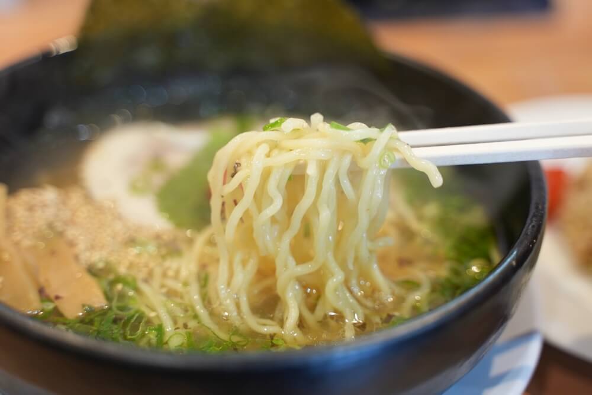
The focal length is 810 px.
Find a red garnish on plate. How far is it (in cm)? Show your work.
Position in the image: (555, 189)
Edge pixels: (553, 218), (557, 169)
Apparent size = √((557 − 553)² + (218 − 169)²) = 49 px
True size ≈ 2.5 cm
Depth = focal length × true size / apparent size = 810 × 2.5 / 49 = 41.3 cm
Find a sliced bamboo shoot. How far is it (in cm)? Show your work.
Position in the image: (66, 279)
Edge pixels: (43, 247), (95, 307)
Apparent size = √((95 − 43)² + (307 − 247)²) = 79 px
True size ≈ 2.9 cm
Depth = focal length × true size / apparent size = 810 × 2.9 / 79 = 29.7 cm
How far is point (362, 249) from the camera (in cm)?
27.7
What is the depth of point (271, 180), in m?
0.265
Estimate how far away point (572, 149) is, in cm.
26.3
